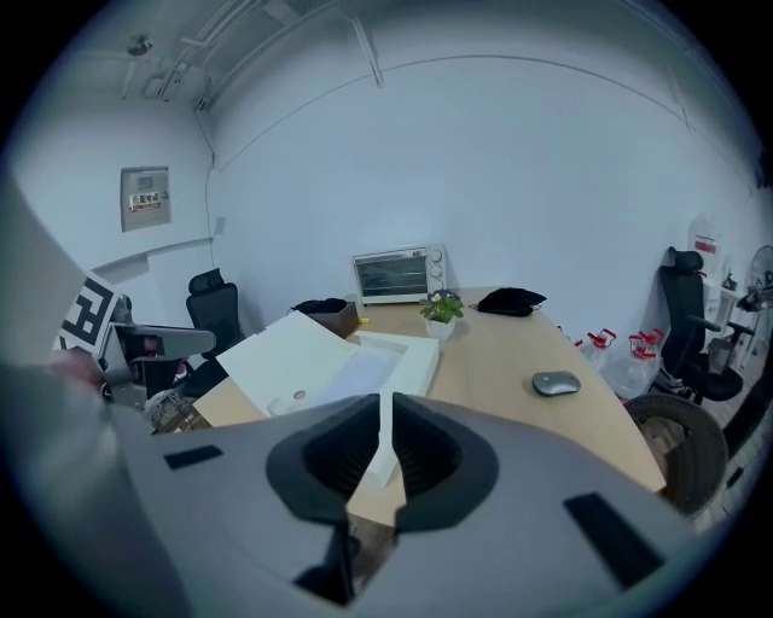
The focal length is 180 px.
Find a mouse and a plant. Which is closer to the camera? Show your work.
Mouse: pixel (548, 383), depth ≈ 26.3 cm
Plant: pixel (443, 305), depth ≈ 46.6 cm
Comparison: 26.3 < 46.6
Closer to the camera: mouse
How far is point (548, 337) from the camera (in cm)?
42.2
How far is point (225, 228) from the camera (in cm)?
131.5
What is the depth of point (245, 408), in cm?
33.8
